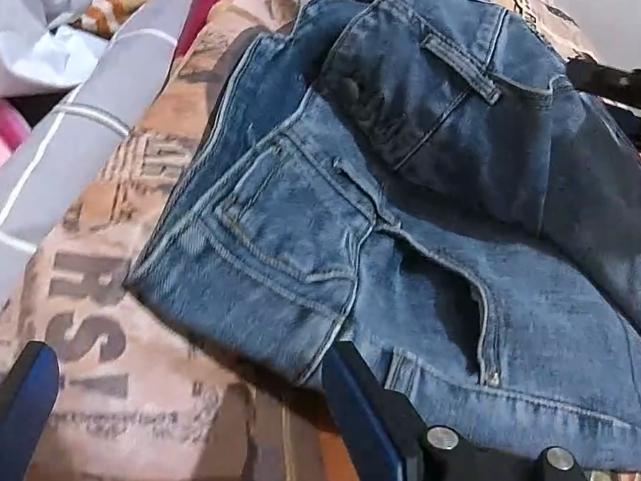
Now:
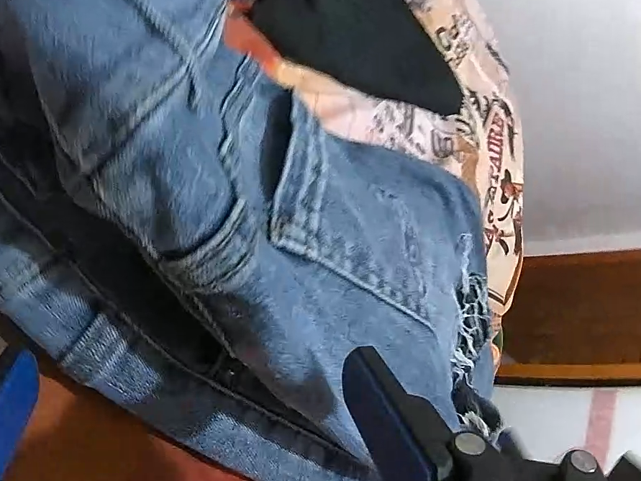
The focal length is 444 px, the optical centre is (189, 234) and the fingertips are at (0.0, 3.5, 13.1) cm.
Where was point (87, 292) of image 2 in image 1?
[376, 346]
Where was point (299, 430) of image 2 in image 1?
[557, 406]
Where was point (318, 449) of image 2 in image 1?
[574, 416]
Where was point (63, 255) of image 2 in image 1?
[348, 322]
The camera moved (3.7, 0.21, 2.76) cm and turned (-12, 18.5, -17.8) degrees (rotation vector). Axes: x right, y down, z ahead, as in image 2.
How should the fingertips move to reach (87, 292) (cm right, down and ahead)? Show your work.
Match in image 1: (376, 346)
Lens distortion: too large to triangulate
Estimated depth ≈ 13.2 cm
Right of the camera = (x − centre x) × depth / focal length = (87 − 189) × 13.2 / 444 = -3.0 cm
Down from the camera = (y − centre y) × depth / focal length = (292 − 234) × 13.2 / 444 = 1.7 cm
Offset = (right, down, depth) − fingertips = (-3.0, 1.7, 13.2) − (0.0, 3.5, 13.1) = (-3.0, -1.8, 0.1) cm
Would closing now pinch that exact spot? maybe
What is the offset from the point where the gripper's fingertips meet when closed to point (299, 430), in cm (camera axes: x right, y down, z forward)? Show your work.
Match in image 1: (557, 406)
Lens distortion: too large to triangulate
Estimated depth ≈ 14.4 cm
Right of the camera ≈ 3.9 cm
Down from the camera ≈ 7.0 cm
Offset = (right, down, depth) − fingertips = (3.9, 7.0, 14.4) − (0.0, 3.5, 13.1) = (3.9, 3.5, 1.3) cm
Would closing now pinch that exact spot? no
